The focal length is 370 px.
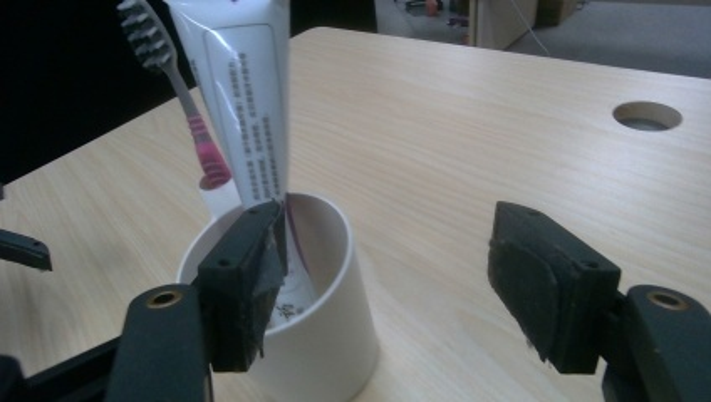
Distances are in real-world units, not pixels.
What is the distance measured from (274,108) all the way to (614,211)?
0.803 ft

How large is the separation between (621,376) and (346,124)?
357 mm

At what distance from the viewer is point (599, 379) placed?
0.181 metres

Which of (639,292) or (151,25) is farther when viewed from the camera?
(151,25)

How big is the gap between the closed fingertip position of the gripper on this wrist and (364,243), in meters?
0.162

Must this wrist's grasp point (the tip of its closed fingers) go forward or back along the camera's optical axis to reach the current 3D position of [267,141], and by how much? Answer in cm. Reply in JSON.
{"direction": "forward", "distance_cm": 2.6}

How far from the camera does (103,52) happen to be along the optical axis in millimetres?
506

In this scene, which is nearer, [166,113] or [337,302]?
[337,302]

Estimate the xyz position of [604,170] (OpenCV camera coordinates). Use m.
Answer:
(0.195, -0.024, 0.283)

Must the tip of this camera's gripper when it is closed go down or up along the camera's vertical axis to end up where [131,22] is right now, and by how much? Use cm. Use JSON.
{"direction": "up", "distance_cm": 8.2}

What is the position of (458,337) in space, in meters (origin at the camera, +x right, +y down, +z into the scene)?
(0.060, 0.079, 0.209)

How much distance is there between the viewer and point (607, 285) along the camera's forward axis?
6.6cm

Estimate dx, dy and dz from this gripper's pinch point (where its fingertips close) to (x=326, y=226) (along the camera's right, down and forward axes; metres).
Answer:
(-0.023, 0.007, 0.070)

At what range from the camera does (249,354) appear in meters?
0.072

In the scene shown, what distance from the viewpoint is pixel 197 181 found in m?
0.372

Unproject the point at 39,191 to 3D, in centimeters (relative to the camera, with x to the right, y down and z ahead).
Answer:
(-36.8, -1.0, 42.2)

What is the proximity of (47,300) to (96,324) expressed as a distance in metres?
0.064

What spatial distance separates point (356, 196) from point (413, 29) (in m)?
2.306

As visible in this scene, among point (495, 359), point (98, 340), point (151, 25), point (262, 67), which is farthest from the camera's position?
point (98, 340)

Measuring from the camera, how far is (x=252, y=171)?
140 millimetres

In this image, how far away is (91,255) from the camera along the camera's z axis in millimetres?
322

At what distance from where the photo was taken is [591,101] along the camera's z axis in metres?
0.350

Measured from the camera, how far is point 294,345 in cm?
14.0

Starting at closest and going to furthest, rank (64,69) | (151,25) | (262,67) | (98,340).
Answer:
(262,67) → (151,25) → (98,340) → (64,69)

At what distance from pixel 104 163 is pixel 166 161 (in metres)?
0.094

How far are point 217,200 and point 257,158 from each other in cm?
6.0

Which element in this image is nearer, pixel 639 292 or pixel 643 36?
pixel 639 292
